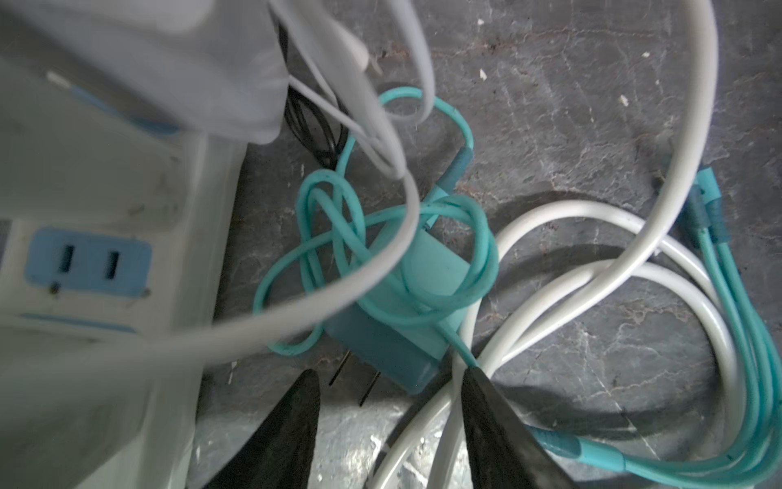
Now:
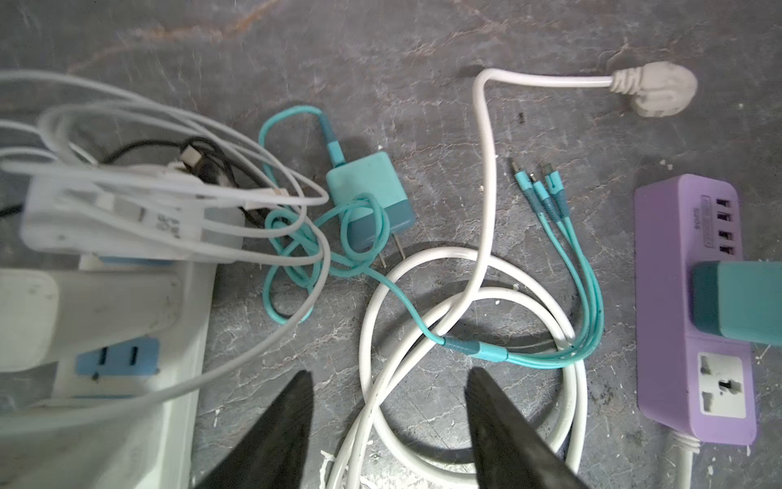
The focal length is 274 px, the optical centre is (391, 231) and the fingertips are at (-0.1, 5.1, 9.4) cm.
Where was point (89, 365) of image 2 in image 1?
[46, 271]
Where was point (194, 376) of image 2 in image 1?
[203, 312]
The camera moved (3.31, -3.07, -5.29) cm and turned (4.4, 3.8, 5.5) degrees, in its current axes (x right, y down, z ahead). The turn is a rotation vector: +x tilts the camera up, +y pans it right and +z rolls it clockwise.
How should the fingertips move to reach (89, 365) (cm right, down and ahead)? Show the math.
Same point in image 1: (46, 271)
Lens distortion: small
Corrected for the turn = (46, 271) rotated by (-4.4, -3.8, -5.5) degrees = (-6, 336)
Disparity in x = -6 - 89 = -95 px
Pixels from centre = -6 - 391 = -397 px
Depth = (focal length * move right - pixels from centre * move ahead) / disparity = (274 * 3.31 - (-397) * (-5.29)) / (-95) = (906.94 - 2100.13) / (-95) = -1193.19 / (-95) = 12.6 cm
Right of the camera: about -13.9 cm
Down from the camera: about 5.8 cm
From the fingertips = (right, down, depth) - fingertips = (-13.9, 5.8, 12.6) - (-0.1, 5.1, 9.4) = (-13.8, 0.7, 3.2) cm
Between the fingers? no
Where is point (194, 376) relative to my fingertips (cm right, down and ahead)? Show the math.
Same point in image 1: (203, 312)
Lens distortion: small, but non-square pixels can throw off triangulation
Depth by eye: about 14.5 cm
Right of the camera: about -10.4 cm
Down from the camera: about 7.2 cm
From the fingertips = (right, down, depth) - fingertips = (-10.4, 7.2, 14.5) - (-0.1, 5.1, 9.4) = (-10.3, 2.1, 5.1) cm
Between the fingers? no
